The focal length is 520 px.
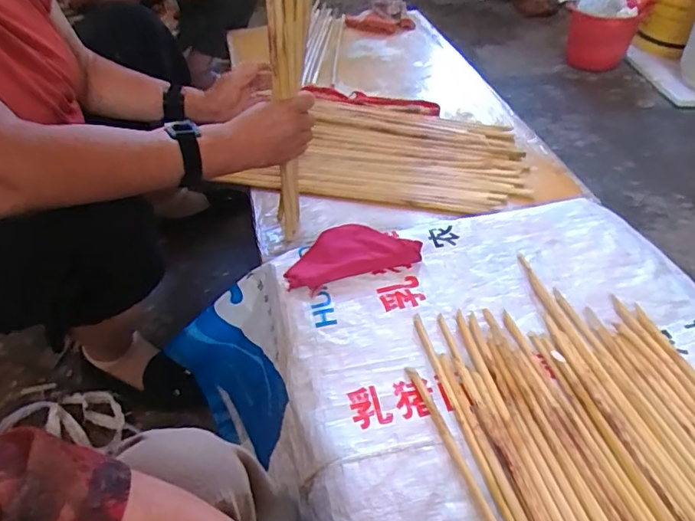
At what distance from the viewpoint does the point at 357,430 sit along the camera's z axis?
0.493 metres

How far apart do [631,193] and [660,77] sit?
0.524m

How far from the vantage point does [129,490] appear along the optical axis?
284 mm

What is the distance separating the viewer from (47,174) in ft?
1.680

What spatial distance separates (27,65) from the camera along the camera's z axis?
674mm

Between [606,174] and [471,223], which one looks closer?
[471,223]

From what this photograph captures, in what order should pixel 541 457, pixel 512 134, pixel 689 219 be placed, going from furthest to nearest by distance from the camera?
pixel 689 219 → pixel 512 134 → pixel 541 457

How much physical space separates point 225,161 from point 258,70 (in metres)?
0.423

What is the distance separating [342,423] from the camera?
49.8 cm

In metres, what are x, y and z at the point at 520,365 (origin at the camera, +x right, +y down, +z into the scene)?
(0.177, 0.108, 0.528)

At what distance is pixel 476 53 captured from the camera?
5.660ft

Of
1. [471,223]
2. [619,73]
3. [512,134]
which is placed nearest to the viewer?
[471,223]

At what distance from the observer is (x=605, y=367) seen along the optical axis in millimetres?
527

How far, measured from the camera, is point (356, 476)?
18.06 inches

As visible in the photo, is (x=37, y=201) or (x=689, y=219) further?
(x=689, y=219)

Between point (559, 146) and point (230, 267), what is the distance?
860mm

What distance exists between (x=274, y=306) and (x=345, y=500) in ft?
0.899

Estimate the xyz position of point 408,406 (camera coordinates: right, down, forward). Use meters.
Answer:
(0.060, 0.145, 0.514)

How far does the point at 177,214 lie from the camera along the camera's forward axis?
119.1 centimetres

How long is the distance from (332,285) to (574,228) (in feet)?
1.094

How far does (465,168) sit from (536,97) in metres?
0.711

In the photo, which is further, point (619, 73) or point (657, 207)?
point (619, 73)

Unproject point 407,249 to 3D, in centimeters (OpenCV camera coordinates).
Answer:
(7.5, -1.4, 64.8)
